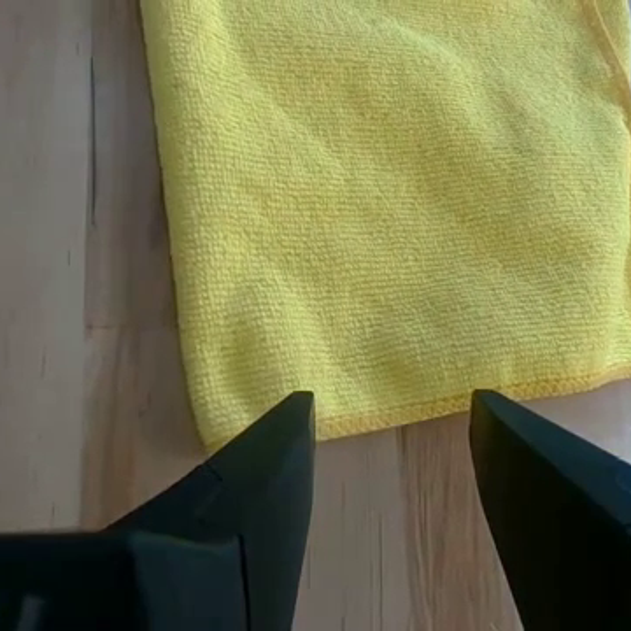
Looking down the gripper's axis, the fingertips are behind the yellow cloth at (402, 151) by 4.2 inches.
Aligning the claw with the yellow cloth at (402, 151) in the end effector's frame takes 0.4 inches to the right and 1.6 inches up.
